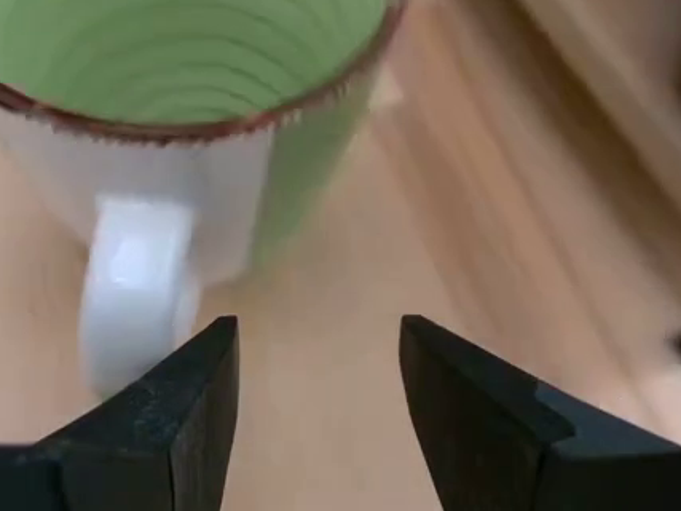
Q: how far are the fingertips from the handle near (141, 297)?
I estimate 41 millimetres.
